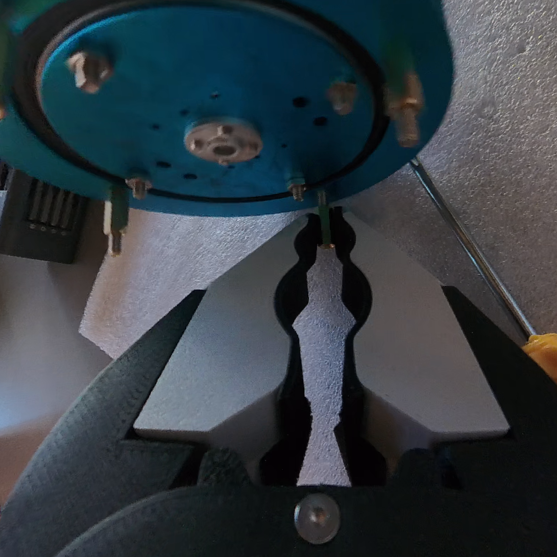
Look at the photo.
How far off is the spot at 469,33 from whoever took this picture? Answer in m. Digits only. 0.126
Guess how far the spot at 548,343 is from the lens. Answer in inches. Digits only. 3.7
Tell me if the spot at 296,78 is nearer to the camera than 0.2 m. yes
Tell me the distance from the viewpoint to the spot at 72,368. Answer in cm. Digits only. 23.6
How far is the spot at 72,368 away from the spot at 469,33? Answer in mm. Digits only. 253
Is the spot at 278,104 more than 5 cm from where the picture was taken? yes
